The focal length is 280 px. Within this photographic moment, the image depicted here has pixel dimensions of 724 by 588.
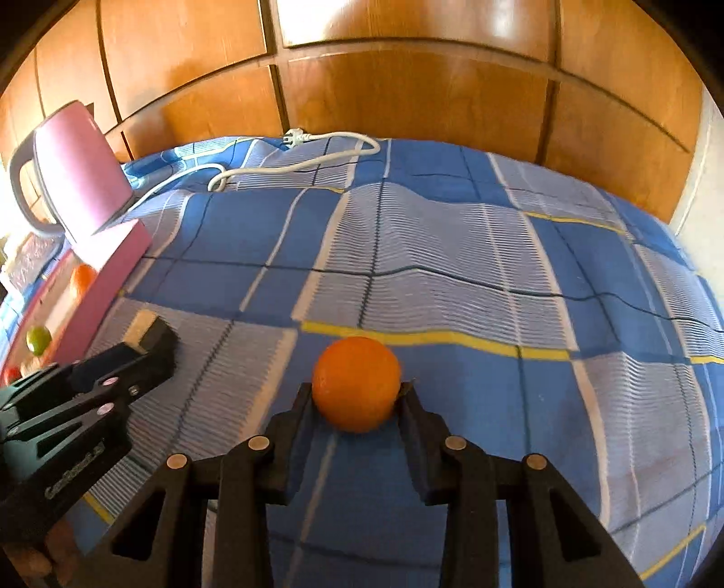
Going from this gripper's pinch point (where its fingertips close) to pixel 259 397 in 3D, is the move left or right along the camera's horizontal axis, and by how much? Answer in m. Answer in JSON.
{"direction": "left", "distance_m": 0.049}

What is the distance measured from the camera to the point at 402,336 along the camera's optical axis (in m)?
0.147

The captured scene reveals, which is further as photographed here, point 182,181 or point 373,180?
point 182,181

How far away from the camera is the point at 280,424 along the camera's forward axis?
8.8 cm

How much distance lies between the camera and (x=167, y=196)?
0.255m

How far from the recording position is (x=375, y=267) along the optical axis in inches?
7.11

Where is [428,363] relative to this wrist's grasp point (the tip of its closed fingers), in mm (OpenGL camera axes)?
(36, 12, -6)

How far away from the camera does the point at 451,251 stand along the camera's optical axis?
186 mm

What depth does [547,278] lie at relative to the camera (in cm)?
16.6

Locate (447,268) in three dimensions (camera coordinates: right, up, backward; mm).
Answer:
(61, 31, -176)

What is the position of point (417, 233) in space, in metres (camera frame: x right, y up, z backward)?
(0.046, 0.062, -0.199)

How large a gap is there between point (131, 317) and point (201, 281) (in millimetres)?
69

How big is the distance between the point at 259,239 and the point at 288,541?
20.6cm

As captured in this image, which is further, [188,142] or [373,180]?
[188,142]

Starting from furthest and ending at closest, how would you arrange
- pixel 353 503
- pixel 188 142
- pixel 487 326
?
1. pixel 188 142
2. pixel 487 326
3. pixel 353 503

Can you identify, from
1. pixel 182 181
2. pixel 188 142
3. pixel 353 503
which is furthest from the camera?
pixel 188 142

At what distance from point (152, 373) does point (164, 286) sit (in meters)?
0.103

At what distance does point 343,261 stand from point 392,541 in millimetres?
166

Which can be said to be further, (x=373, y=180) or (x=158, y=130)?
(x=158, y=130)

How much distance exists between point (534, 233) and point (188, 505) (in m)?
0.276

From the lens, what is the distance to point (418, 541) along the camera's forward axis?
82 millimetres

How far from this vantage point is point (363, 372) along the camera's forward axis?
0.338 feet

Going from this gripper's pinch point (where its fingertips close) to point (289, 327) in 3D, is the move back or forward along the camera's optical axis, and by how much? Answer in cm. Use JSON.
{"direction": "forward", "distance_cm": 2.8}

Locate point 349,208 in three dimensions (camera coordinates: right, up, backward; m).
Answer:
(-0.005, 0.091, -0.224)

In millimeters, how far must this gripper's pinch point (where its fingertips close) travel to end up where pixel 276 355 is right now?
49

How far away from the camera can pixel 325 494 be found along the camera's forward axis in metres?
0.098

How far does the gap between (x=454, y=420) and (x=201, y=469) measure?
0.345 ft
